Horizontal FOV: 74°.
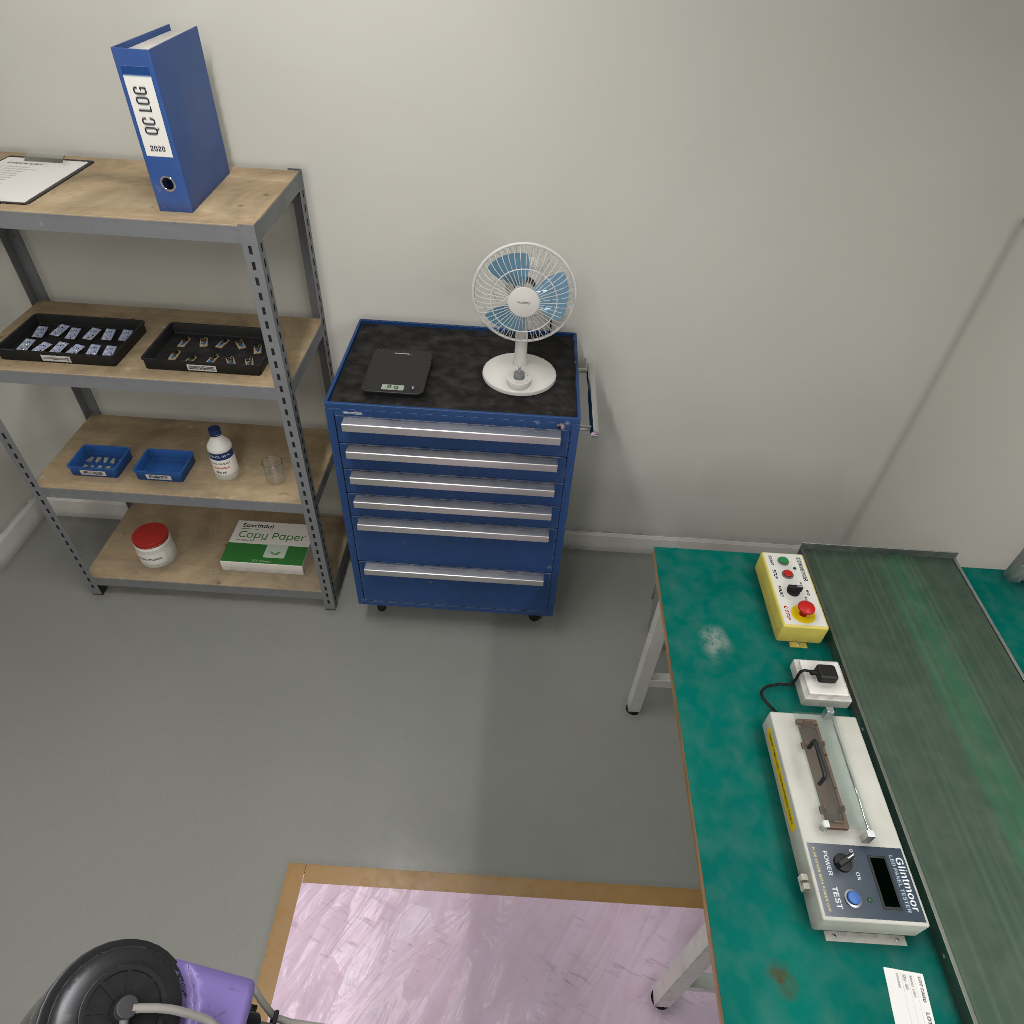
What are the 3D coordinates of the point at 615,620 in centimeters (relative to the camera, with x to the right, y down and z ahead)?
(38.6, 40.5, 252.0)

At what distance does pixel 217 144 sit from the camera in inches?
66.64

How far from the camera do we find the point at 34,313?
2.054 meters

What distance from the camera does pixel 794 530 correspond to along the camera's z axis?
8.745 feet

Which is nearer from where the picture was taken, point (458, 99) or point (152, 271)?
point (458, 99)

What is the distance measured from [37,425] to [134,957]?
2491 mm

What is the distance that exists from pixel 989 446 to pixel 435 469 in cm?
156.1

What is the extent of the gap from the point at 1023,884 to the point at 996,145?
5.564 feet

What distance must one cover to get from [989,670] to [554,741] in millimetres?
1198

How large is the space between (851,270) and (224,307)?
1885 mm

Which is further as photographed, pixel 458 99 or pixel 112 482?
pixel 112 482

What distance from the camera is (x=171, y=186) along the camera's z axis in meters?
1.598

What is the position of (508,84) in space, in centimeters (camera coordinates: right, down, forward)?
(-0.9, -105.3, 166.5)

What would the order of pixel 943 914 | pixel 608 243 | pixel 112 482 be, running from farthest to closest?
pixel 112 482 → pixel 608 243 → pixel 943 914

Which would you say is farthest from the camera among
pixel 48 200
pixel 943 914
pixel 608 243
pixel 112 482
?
pixel 112 482

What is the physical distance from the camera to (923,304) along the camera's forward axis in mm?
2005

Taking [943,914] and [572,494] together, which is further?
[572,494]

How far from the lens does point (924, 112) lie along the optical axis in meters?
1.666

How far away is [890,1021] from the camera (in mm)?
1044

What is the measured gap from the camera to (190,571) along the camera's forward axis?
246.6cm

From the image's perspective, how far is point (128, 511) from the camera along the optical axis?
2.672 meters

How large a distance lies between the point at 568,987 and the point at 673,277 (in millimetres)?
1924

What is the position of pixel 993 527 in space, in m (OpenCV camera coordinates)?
(1.327, 0.043, 1.863)
